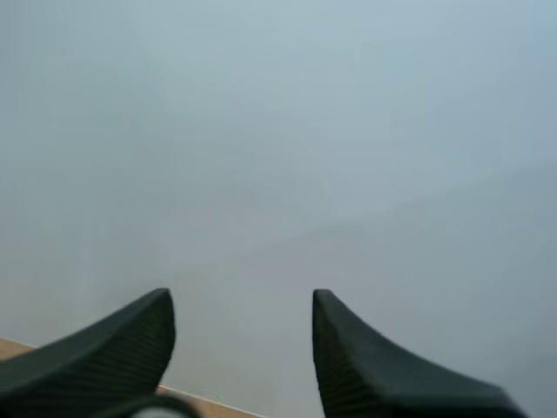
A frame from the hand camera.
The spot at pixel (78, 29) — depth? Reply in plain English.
The camera is 29.6 centimeters from the spot at pixel (78, 29).
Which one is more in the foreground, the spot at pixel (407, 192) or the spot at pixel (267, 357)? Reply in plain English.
Should be the spot at pixel (407, 192).
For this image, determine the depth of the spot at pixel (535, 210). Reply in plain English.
It's about 30.8 centimeters away.
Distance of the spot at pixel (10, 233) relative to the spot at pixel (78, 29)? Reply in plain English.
27.6 centimeters or so.
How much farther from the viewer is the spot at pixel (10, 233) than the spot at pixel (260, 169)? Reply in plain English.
About 8.8 centimeters.
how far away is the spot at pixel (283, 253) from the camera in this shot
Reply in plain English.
Roughly 36.9 centimeters.
